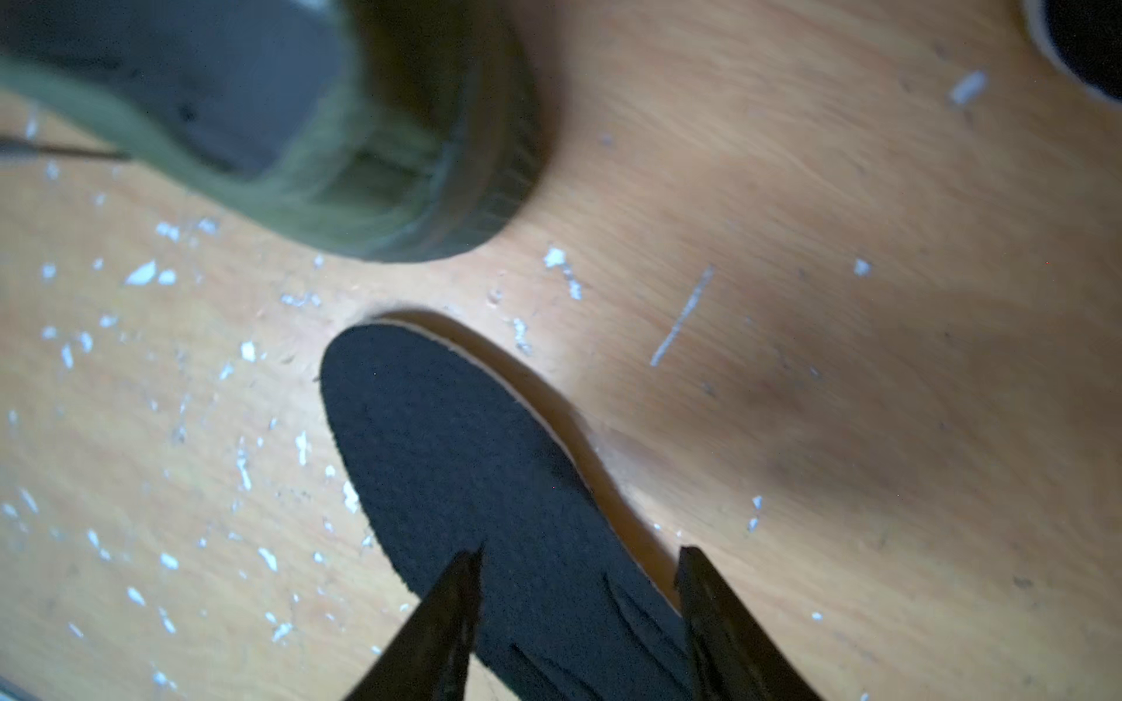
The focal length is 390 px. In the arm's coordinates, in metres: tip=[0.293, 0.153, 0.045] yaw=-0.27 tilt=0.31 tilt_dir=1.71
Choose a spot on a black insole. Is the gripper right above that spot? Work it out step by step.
Black insole: pixel (461, 473)
Where the gripper would land: (580, 494)
Error right in the image ≈ -0.041 m
Error up in the image ≈ 0.004 m
Image right, in the arm's axes = (cos(yaw), sin(yaw)) = (cos(-0.27), sin(-0.27)) = (0.964, -0.267)
Image up, in the arm's axes = (-sin(yaw), cos(yaw)) = (0.267, 0.964)
Move = error right * image right + error up * image up = -0.041 * (0.964, -0.267) + 0.004 * (0.267, 0.964) = (-0.038, 0.015) m
Target = tip + move = (0.293, 0.153) + (-0.038, 0.015) = (0.255, 0.168) m
Distance to move = sqrt((-0.038)^2 + 0.015^2) = 0.041 m
Lined up (within 0.02 m)? 0.041 >= 0.02, so no
